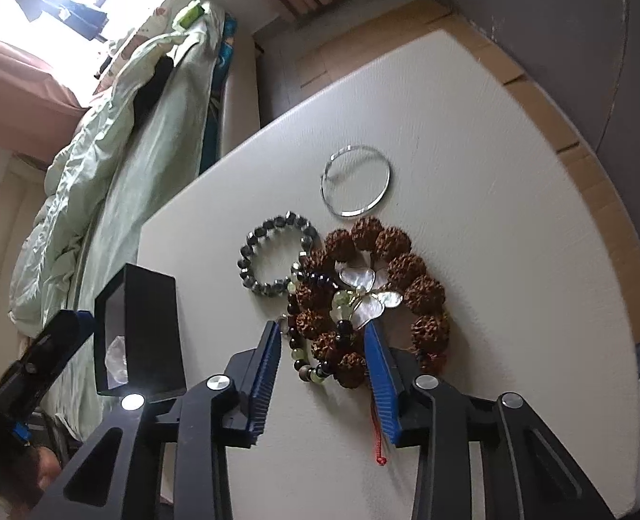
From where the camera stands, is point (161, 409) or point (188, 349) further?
point (188, 349)

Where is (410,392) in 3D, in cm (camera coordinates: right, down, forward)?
(2.6, 3.8, 7.5)

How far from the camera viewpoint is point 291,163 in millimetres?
227

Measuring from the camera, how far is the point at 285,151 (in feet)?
0.771

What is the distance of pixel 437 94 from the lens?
16.7 centimetres

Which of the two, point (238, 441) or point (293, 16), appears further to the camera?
point (293, 16)

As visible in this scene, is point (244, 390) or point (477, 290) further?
point (477, 290)

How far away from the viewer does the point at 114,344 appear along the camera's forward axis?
0.226 metres

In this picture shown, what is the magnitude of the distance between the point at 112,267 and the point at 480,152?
508 millimetres

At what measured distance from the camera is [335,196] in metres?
0.194

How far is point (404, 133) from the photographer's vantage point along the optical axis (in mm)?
176

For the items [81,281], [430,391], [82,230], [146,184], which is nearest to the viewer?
[430,391]

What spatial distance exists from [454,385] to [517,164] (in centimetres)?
12.2

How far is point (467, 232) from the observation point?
0.455ft

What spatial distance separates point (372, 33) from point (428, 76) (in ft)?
3.372

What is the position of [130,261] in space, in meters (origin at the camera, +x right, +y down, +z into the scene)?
(-0.285, 0.004, 0.371)

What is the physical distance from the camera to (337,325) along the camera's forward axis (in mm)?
153

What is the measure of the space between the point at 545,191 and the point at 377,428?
155 millimetres

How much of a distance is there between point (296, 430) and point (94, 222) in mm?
751

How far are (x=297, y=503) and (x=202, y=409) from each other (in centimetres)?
14.3

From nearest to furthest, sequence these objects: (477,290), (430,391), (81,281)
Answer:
(430,391)
(477,290)
(81,281)

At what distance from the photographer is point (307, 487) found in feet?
0.468

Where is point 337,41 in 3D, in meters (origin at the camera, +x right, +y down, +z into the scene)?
(0.071, -0.907, 0.966)
